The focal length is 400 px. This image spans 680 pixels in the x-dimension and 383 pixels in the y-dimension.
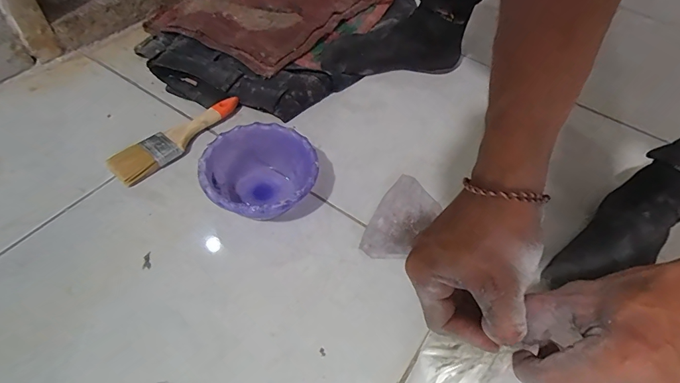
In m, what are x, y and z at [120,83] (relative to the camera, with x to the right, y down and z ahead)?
(-0.333, -0.163, 0.606)

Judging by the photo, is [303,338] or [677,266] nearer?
[677,266]

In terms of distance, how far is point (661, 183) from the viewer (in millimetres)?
417

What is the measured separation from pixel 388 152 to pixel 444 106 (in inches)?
5.50

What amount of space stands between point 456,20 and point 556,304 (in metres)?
0.474

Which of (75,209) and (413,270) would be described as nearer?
(413,270)

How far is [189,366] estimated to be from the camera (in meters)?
0.364

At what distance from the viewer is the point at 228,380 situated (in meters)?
0.359

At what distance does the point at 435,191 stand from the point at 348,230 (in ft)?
0.419

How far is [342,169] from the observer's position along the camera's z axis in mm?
521

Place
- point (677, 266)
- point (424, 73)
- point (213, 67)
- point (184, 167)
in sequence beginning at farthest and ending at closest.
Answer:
point (424, 73), point (213, 67), point (184, 167), point (677, 266)

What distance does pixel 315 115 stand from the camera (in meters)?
0.589

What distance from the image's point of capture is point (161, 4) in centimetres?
71.0

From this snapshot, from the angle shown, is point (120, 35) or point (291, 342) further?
point (120, 35)

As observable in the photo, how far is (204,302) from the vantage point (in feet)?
1.314

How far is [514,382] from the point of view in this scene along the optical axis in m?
0.240

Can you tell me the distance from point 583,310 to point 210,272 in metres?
0.336

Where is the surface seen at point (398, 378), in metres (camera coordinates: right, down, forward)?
(0.054, 0.172, 0.368)

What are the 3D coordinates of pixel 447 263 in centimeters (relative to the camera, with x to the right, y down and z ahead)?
(6.2, 4.2, 23.1)

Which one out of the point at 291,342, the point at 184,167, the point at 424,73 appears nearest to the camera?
the point at 291,342

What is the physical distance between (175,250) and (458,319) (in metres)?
0.312

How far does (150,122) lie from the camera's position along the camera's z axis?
0.568 metres

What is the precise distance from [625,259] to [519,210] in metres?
0.277
